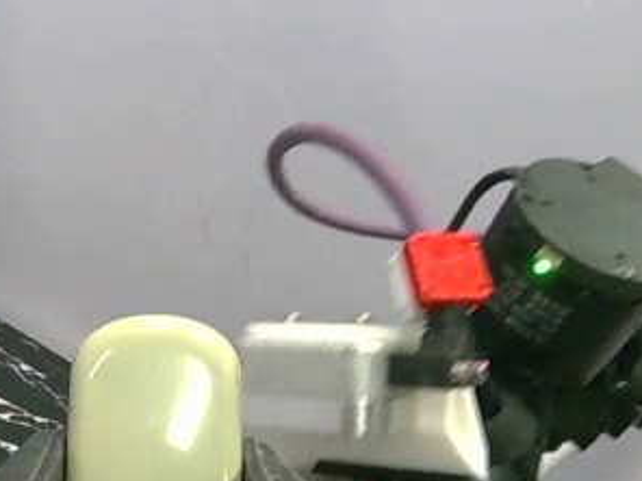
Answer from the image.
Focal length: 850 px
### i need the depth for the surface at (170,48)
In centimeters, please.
77.9 centimetres or so.

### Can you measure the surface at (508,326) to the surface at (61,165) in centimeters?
Roughly 62.9 centimetres in a straight line.

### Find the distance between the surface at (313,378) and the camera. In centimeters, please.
Depth: 20.9 centimetres.

